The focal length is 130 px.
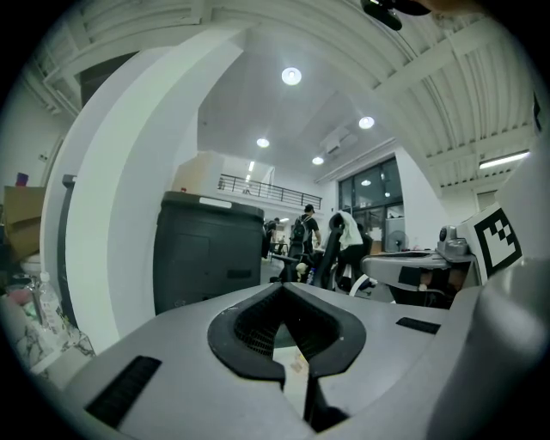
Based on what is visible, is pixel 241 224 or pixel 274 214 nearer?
pixel 241 224

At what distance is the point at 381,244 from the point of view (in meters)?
4.194

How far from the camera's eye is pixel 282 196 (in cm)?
643.1

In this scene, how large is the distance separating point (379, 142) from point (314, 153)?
2.746 metres

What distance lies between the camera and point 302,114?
3768 mm

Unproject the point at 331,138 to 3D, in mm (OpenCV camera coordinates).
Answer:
(2059, -3187, 4468)

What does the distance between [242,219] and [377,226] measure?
5.628 meters

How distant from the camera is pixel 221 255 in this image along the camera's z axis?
21.08 inches

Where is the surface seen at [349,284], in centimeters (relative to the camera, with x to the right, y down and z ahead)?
(84.2, 77.2, 136.3)

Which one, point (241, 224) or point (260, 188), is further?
point (260, 188)

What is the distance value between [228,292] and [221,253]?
0.183 meters

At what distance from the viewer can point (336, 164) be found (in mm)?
5745

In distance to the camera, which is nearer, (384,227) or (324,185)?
(384,227)

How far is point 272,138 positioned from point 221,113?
227.5 centimetres

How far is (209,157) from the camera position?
4.916 ft

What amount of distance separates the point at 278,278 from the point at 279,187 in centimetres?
571.3

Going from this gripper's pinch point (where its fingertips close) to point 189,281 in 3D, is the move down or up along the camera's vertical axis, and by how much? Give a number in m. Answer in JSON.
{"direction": "down", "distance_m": 0.210}

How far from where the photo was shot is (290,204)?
258.36 inches

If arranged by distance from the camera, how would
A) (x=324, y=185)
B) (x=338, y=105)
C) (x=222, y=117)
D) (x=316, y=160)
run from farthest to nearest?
(x=324, y=185) > (x=316, y=160) > (x=222, y=117) > (x=338, y=105)

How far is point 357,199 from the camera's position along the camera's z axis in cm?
545.2

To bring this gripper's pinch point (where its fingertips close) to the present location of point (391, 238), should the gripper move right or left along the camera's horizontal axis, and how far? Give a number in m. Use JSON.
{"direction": "right", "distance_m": 3.891}

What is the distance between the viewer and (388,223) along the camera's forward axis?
4.033m

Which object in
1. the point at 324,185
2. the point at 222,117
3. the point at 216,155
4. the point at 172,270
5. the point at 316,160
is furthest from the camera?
the point at 324,185

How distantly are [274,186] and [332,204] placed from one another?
10.155 feet

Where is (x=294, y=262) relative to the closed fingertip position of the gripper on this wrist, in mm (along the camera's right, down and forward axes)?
(114, 286, 888)

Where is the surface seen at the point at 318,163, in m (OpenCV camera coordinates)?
(1.929, -2.738, 5.960)

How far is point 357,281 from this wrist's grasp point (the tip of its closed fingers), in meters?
0.360
